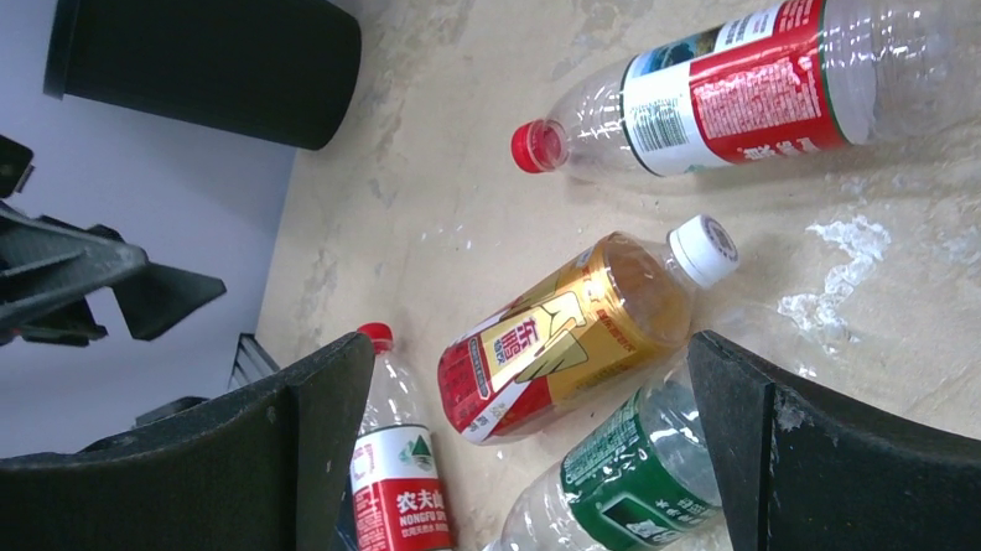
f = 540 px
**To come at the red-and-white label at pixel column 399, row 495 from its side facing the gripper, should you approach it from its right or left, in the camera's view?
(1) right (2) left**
(1) right

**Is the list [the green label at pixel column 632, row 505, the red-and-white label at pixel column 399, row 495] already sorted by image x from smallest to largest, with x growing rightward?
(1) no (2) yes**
(1) no

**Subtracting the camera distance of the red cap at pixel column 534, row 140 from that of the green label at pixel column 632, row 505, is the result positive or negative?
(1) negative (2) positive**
(1) negative

